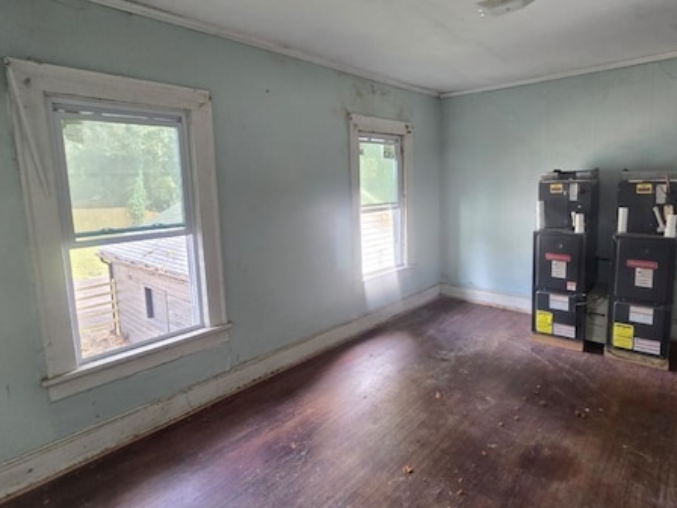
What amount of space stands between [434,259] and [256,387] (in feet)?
9.15

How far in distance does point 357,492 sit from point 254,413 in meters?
0.98

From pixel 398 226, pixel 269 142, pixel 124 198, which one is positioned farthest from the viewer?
pixel 398 226

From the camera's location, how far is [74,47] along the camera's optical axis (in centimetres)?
212

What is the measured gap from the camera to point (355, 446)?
92.0 inches

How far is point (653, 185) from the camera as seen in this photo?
2.94 m

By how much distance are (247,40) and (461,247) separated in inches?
130

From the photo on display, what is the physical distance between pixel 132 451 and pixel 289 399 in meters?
0.95

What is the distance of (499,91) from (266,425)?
13.0 ft

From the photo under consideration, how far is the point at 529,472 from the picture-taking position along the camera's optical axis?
204cm

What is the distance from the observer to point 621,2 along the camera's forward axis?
219 cm

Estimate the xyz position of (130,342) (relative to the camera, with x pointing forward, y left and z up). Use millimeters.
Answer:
(2553, 1250, -529)

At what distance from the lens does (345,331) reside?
12.6ft

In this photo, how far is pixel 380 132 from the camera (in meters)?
3.98

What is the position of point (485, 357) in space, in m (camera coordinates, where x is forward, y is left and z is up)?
(3.35, -1.25, -0.86)

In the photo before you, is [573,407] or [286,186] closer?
[573,407]

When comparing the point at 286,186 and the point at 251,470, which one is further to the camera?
the point at 286,186

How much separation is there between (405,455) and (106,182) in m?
2.25

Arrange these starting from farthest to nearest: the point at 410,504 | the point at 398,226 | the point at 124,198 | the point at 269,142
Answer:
the point at 398,226 > the point at 269,142 > the point at 124,198 > the point at 410,504

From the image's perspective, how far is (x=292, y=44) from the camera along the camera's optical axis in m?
2.95

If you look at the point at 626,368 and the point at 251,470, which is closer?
the point at 251,470

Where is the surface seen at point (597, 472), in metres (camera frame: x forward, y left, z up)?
(2.01, -1.32, -1.11)

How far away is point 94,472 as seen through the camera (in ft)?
7.44
